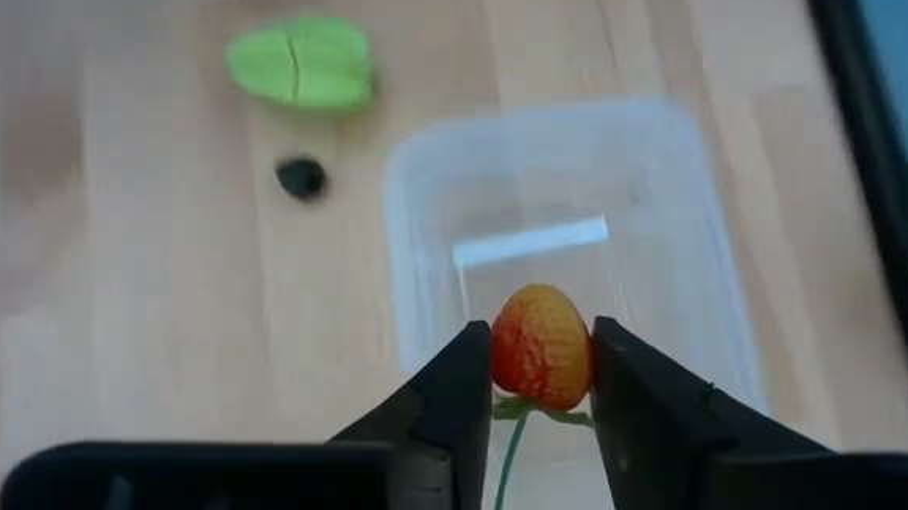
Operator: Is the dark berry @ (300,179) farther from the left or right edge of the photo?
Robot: right
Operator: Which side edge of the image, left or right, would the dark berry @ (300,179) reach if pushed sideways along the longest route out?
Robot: right
